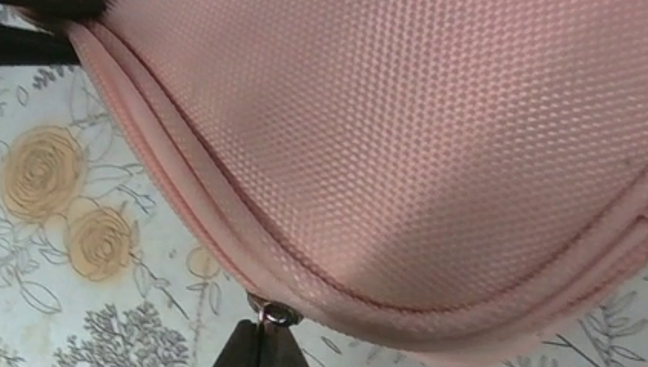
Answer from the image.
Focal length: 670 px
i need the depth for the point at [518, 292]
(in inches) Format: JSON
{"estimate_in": 4.3}
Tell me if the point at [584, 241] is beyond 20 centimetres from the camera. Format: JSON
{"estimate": false}
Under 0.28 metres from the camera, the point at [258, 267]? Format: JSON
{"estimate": true}
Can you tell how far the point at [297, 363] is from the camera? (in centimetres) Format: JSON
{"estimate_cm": 11.5}
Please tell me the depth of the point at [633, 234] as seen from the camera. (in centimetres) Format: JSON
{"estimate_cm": 10.8}
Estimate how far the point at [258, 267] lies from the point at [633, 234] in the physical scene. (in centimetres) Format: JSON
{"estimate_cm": 6.3}
